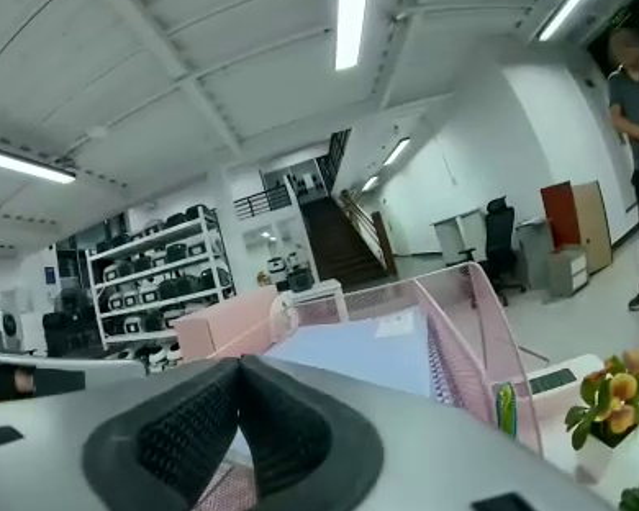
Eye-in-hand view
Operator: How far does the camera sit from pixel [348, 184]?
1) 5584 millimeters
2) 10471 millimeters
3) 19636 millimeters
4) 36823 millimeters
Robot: 1)
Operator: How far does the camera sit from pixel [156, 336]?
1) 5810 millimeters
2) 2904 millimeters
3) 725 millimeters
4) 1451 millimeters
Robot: 2)
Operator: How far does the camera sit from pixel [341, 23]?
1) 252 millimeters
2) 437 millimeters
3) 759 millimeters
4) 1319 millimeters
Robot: 4)
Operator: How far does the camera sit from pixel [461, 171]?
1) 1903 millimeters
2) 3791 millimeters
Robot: 2)
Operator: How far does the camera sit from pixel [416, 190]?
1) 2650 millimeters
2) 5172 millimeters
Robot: 2)
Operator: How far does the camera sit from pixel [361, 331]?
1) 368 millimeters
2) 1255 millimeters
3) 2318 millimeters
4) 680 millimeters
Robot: 1)
